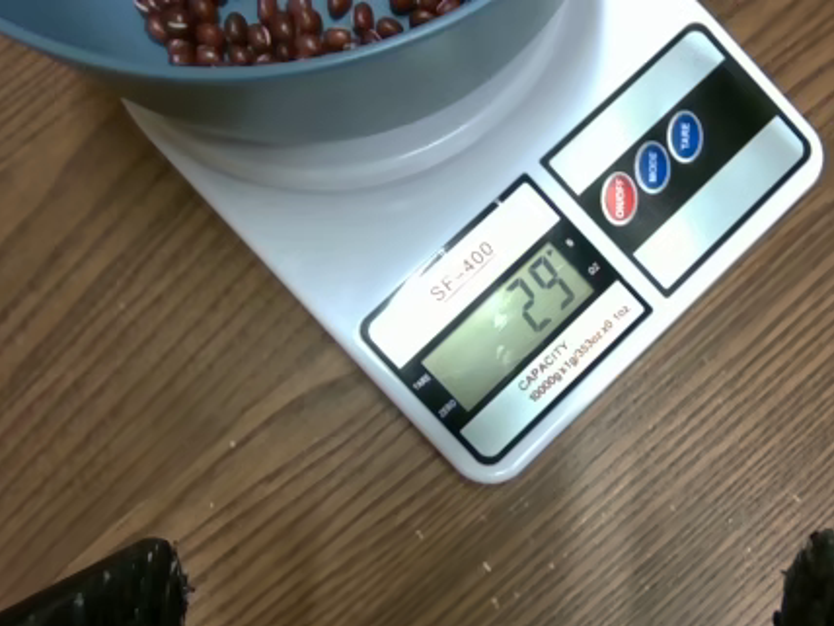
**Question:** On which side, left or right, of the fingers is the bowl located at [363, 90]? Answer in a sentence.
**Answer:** With respect to the fingers, the bowl is located on the left.

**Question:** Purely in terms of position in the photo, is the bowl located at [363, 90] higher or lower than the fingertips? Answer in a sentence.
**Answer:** In the photo, the bowl located at [363, 90] appears higher than the fingertips.

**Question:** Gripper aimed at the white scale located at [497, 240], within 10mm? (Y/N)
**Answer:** N

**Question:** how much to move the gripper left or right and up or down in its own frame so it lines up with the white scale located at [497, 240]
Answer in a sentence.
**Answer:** The sideways and vertical offset from the gripper's axis to the white scale located at [497, 240] is 2mm to the right and 20mm up.

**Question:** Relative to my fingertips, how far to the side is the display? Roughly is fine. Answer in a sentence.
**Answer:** The horizontal offset in the image from the tool tip to the display is 13mm to the right.

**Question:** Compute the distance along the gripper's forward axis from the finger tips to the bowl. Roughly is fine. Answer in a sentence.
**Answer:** Counting only the direction the gripper points, the bowl is ahead of the jaw tips by 60mm.

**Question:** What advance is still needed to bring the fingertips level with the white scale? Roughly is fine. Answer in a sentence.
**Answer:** Along the gripper's pointing direction, the white scale lies ahead of the fingertips by 108mm.

